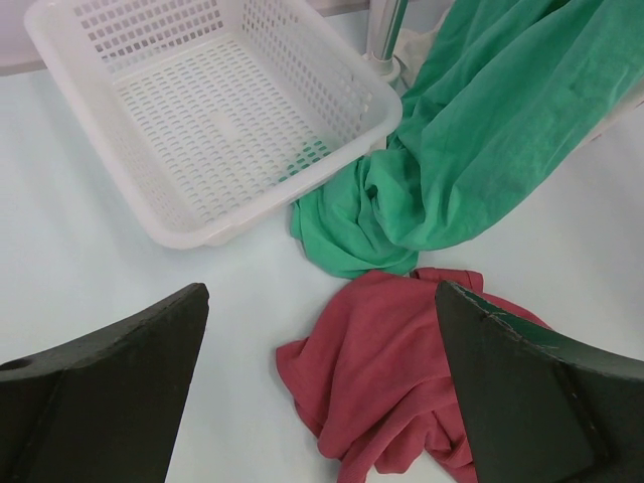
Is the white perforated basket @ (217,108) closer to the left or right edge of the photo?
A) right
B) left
B
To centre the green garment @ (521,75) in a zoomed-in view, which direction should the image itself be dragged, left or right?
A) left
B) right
A
